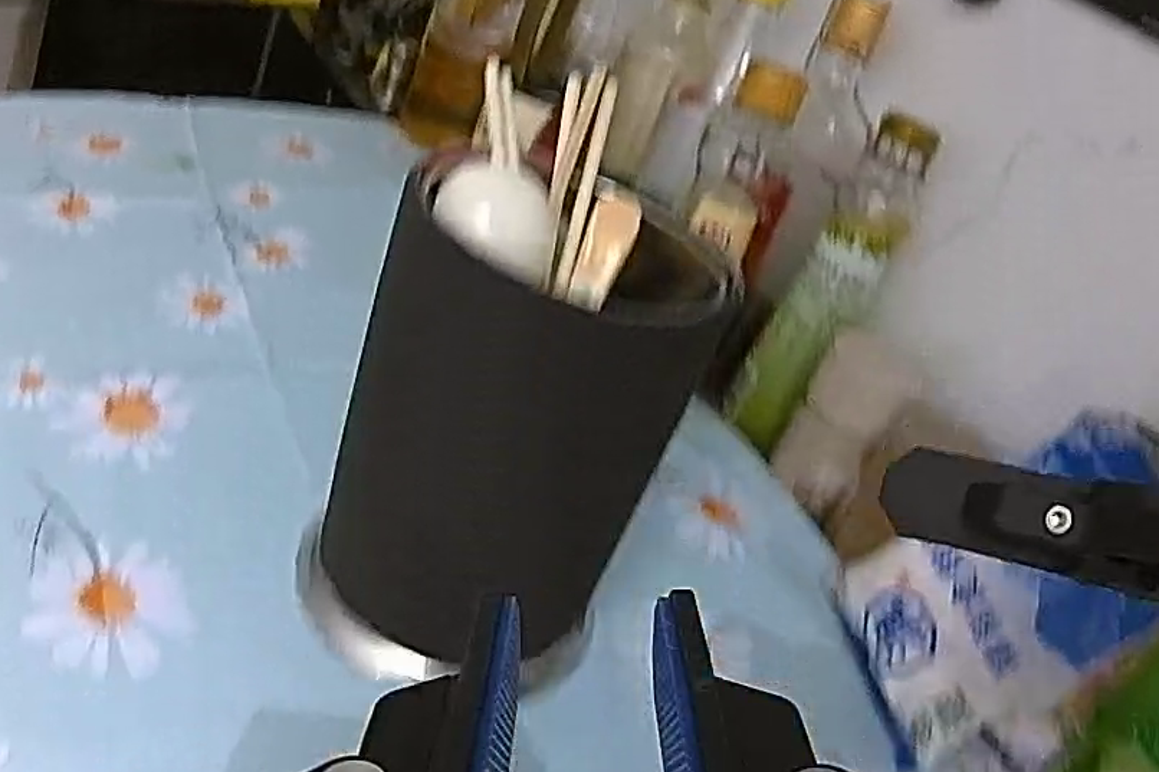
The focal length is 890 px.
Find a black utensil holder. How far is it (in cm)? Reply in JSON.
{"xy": [509, 432], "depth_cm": 24.6}
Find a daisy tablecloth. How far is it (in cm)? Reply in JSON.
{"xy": [13, 446], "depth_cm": 31.5}
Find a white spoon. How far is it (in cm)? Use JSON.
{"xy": [495, 216], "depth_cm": 28.2}
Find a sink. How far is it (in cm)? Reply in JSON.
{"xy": [186, 43], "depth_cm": 95.6}
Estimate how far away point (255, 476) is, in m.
0.359
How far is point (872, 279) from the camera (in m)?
0.459
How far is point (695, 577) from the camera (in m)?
0.404
